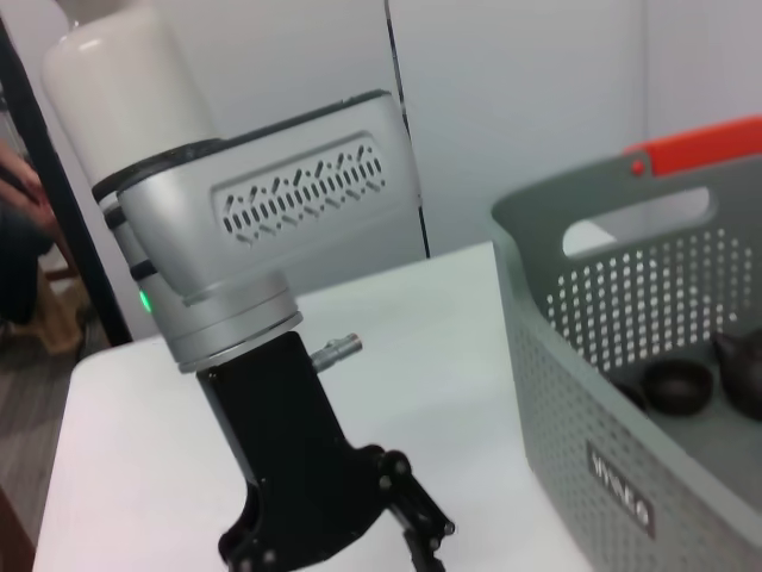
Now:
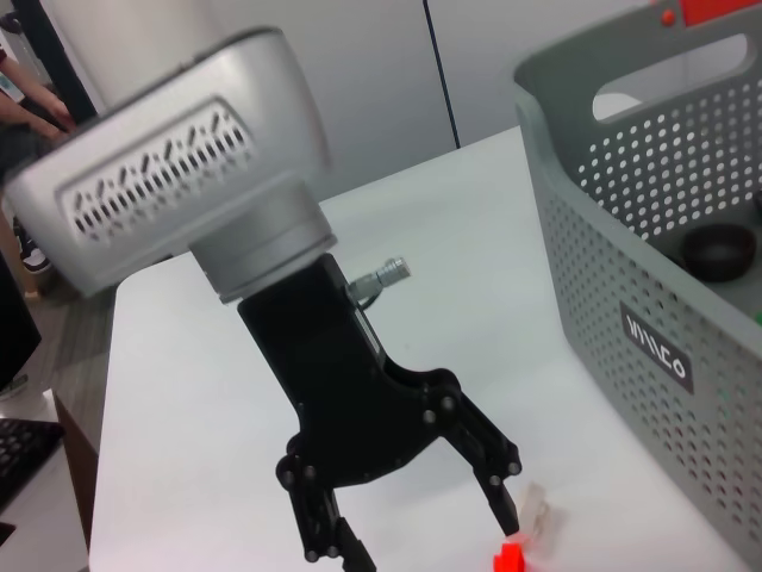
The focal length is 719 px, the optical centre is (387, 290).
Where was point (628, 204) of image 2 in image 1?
[592, 334]
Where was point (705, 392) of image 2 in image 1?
[667, 540]
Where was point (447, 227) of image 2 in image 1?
[415, 335]
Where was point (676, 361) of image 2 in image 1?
[640, 505]
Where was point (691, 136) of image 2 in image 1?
[653, 276]
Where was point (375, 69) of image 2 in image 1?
hidden
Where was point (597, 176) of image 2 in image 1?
[563, 307]
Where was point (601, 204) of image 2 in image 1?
[567, 333]
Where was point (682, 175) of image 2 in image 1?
[644, 311]
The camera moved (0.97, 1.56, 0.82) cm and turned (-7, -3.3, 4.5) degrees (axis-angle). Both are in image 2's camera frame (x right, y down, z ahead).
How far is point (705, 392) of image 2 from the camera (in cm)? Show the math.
In image 1: (667, 540)
Lens distortion: small
Without the rotation = (667, 540) rotated by (7, 3.3, -4.5) degrees = (721, 426)
Shift in y = 426 - 392 = 34 px
Pixels from centre = 426 - 290 = 136 px
Depth = (focal length * move down - pixels from centre * move ahead) / shift = (719 * 1.56 - 136 * 0.82) / 34 = (1121.64 - 111.52) / 34 = 1010.12 / 34 = 29.7 cm
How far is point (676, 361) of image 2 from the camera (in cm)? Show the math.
In image 1: (640, 505)
Lens distortion: small
Without the rotation = (640, 505) rotated by (7, 3.3, -4.5) degrees = (693, 394)
Shift in y = 394 - 361 = 33 px
Pixels from centre = 394 - 290 = 104 px
Depth = (focal length * move down - pixels from centre * move ahead) / shift = (719 * 1.56 - 104 * 0.82) / 33 = (1121.64 - 85.28) / 33 = 1036.36 / 33 = 31.4 cm
